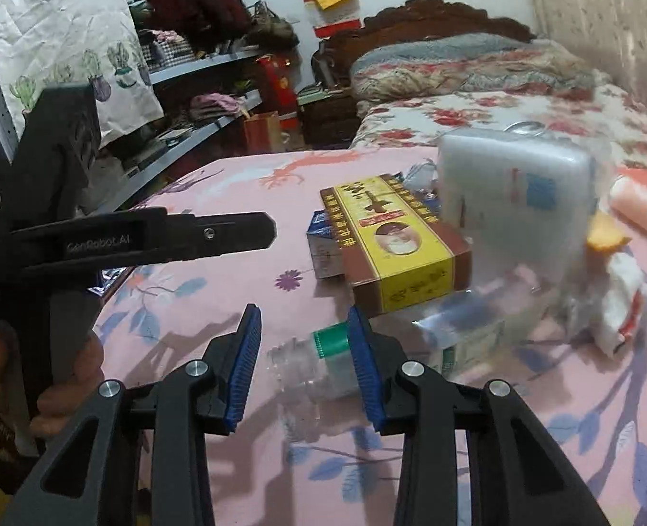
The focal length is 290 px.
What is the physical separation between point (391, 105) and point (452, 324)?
4.046 feet

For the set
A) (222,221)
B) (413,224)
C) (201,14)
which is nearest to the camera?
(222,221)

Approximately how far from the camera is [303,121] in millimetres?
1896

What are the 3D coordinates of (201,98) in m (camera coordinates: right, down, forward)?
(-0.673, -0.917, 1.366)

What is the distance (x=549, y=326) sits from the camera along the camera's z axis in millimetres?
165

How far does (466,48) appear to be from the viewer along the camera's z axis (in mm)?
1380

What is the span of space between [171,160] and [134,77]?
0.41 metres

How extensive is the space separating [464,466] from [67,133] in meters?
0.27

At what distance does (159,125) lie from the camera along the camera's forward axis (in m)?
1.17

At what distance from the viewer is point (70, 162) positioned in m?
0.11

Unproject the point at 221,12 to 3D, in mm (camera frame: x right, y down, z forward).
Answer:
(-577, -1476, 1196)

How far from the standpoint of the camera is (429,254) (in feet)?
0.42

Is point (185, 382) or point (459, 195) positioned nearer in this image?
point (185, 382)

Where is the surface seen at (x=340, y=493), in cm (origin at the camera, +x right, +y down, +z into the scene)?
(1.2, 12.9, 12.7)

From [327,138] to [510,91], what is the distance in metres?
1.25

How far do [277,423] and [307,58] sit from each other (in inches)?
96.95

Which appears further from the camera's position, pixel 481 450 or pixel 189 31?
pixel 189 31

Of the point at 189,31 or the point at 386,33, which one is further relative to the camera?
the point at 386,33

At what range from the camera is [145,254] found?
0.10 metres

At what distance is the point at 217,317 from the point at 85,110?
204 millimetres

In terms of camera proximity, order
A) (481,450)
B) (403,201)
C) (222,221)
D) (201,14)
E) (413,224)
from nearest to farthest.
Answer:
1. (481,450)
2. (222,221)
3. (413,224)
4. (403,201)
5. (201,14)

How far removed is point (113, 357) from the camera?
9.39 inches

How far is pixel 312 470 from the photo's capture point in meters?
0.14
